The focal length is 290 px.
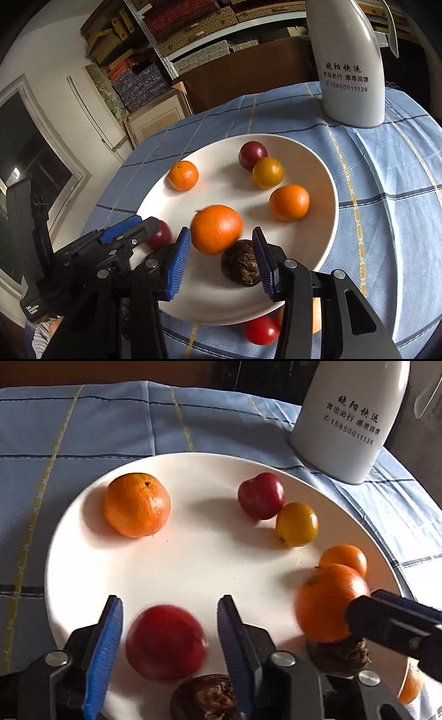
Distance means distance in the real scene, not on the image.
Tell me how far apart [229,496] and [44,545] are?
165 mm

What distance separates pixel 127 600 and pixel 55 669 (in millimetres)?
105

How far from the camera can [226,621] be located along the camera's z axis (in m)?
0.109

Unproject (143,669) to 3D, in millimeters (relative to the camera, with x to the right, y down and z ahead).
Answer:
(-34, 61, 125)

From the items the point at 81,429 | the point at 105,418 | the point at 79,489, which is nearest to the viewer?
the point at 79,489

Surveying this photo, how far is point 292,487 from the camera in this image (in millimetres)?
277

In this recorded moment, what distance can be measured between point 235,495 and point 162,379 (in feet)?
2.901

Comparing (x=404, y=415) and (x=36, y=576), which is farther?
(x=404, y=415)

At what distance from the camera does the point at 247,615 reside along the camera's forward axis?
19.0cm

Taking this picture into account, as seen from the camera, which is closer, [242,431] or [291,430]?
[242,431]

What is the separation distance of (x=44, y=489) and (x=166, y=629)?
0.183 meters

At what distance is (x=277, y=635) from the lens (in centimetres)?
18.4

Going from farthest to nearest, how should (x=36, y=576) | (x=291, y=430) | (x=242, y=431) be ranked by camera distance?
(x=291, y=430)
(x=242, y=431)
(x=36, y=576)

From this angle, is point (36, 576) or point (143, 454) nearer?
point (36, 576)

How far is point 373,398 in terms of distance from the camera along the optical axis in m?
0.314

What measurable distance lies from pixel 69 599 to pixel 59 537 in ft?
0.129

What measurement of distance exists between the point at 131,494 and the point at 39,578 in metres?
0.084

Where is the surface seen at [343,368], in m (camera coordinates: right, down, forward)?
(0.171, -0.220, 0.315)

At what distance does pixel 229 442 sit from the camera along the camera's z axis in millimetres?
375

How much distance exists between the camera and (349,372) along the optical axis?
312 mm

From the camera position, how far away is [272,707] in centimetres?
7.0

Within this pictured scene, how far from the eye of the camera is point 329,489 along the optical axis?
0.363m

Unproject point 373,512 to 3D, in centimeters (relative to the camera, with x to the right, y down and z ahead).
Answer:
(21.0, -3.6, 36.3)
